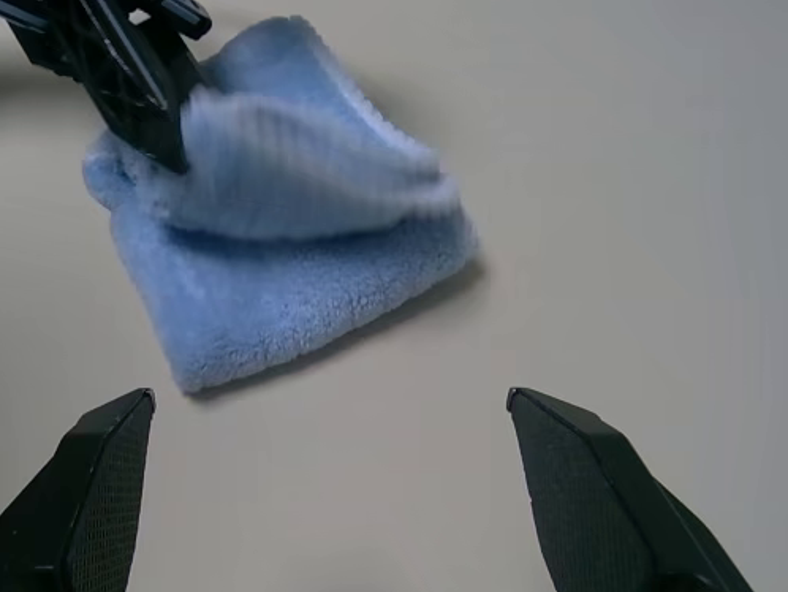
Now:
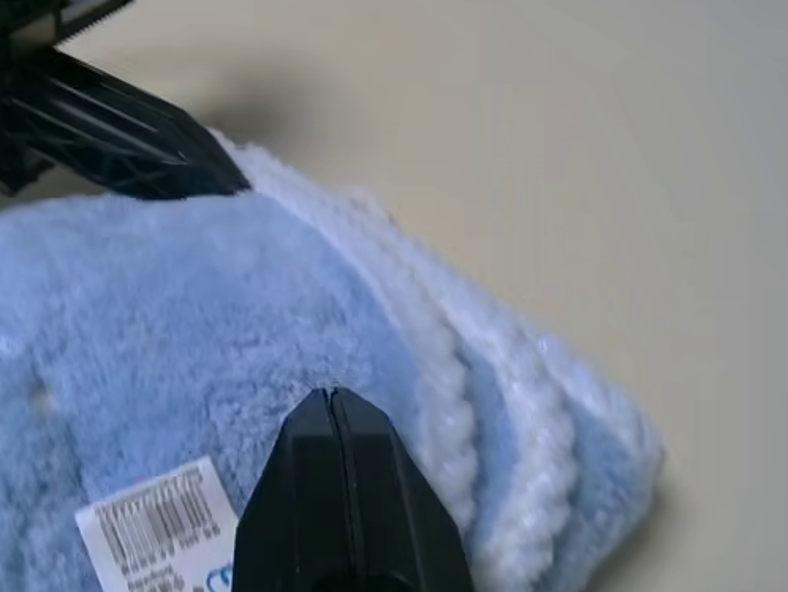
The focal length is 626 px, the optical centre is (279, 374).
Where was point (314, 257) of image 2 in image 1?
[347, 121]
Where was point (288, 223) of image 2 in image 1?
[335, 100]
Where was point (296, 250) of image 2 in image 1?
[338, 116]
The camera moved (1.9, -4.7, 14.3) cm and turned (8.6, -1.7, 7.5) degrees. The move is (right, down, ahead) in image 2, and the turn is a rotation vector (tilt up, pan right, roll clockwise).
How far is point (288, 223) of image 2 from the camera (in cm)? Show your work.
Match in image 1: (335, 100)
Lens distortion: small
With the camera's turn undone = (335, 100) rotated by (-8.6, 1.7, -7.5) degrees = (322, 199)
Disparity in x = 322 - 288 = 34 px
Pixels from centre = 322 - 279 = 43 px
Depth = (focal length · move right - pixels from centre · move ahead) / disparity = (626 · 1.9 - 43 · 14.3) / 34 = (1189.4 - 614.9) / 34 = 574.5 / 34 = 16.9 cm
